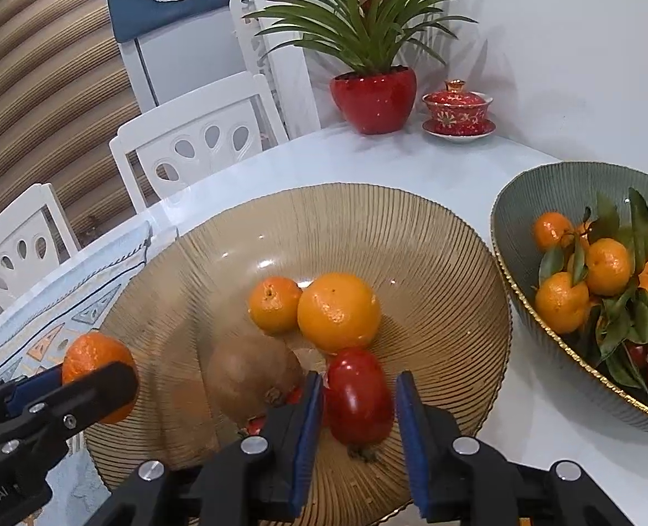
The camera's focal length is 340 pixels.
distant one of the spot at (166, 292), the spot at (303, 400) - The spot at (166, 292).
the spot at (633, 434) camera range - 12.3 cm.
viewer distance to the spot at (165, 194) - 66.9 cm.
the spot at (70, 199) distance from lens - 146.4 cm.
